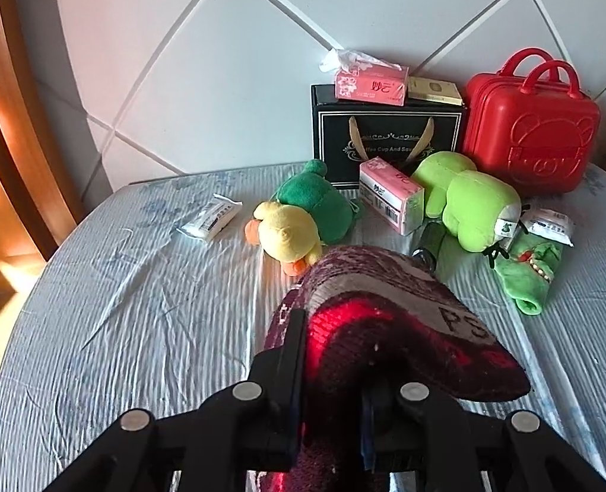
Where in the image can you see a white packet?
[209,219]

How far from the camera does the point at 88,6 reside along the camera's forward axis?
0.495m

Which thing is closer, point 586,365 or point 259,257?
point 586,365

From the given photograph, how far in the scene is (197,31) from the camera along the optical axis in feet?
1.892

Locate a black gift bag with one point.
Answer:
(387, 136)

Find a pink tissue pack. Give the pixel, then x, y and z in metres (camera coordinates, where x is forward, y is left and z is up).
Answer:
(370,85), at (0.552, -0.108, 0.263)

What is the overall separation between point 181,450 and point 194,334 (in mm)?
449

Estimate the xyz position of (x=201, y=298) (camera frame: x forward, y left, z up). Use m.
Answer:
(0.538, 0.155, -0.080)

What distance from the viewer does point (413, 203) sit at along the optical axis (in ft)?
1.838

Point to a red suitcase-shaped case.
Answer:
(530, 136)

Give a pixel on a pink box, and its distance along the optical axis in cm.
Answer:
(390,195), 56.8 cm

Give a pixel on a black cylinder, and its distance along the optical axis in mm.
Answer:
(432, 246), 555 mm

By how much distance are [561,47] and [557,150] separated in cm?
31.6

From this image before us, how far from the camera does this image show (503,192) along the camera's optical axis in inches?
19.94

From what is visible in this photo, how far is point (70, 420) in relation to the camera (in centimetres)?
38.9

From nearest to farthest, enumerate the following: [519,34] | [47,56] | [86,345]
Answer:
[86,345], [47,56], [519,34]

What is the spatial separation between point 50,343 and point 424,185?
26.68 inches

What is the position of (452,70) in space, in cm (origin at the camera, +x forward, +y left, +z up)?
(66.3, -31.4, 37.2)

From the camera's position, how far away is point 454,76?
2.213 feet

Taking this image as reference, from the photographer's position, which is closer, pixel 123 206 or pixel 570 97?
pixel 570 97

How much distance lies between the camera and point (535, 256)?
50.4cm

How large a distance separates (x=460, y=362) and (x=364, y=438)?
5.9 cm

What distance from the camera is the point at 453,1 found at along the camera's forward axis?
55.6cm
